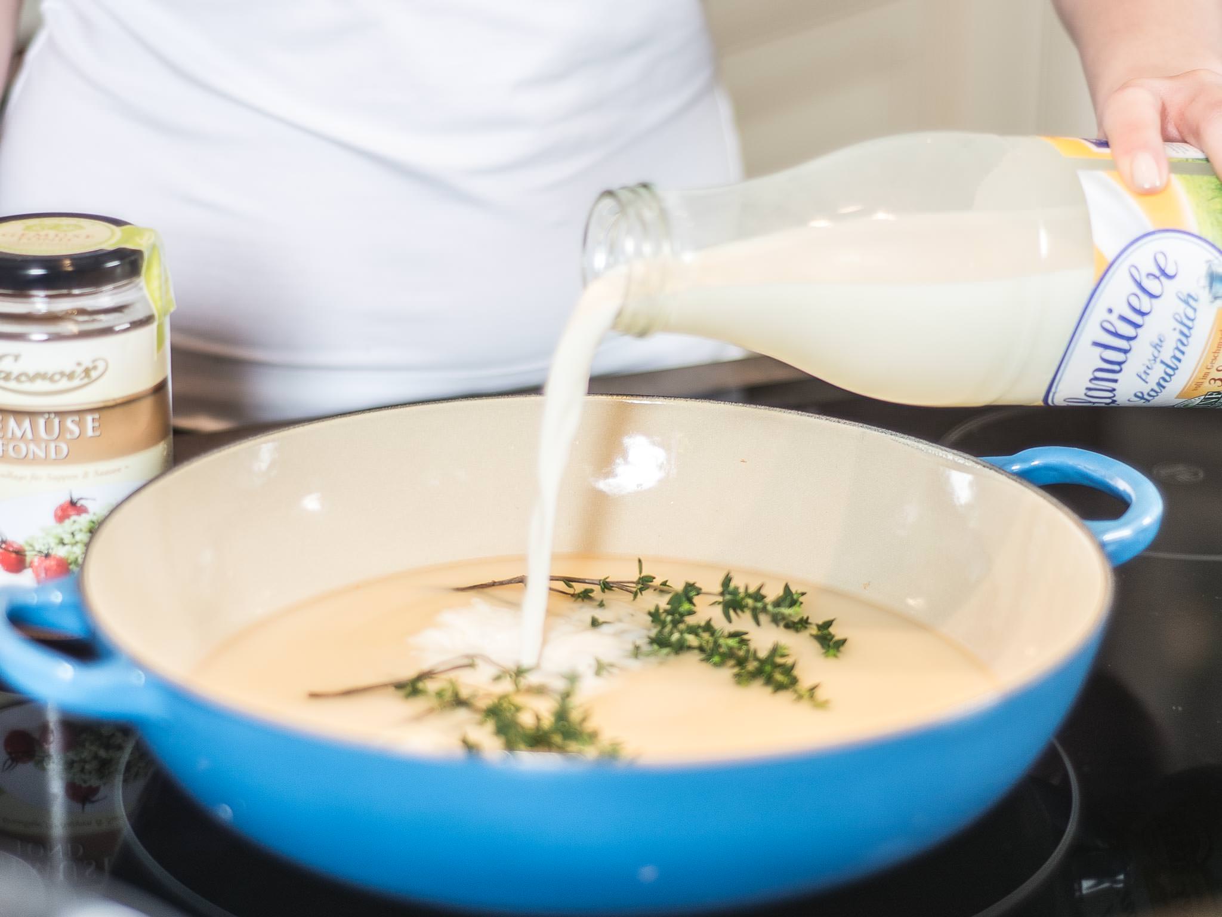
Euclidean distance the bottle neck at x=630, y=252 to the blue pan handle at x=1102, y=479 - 14.6 cm.
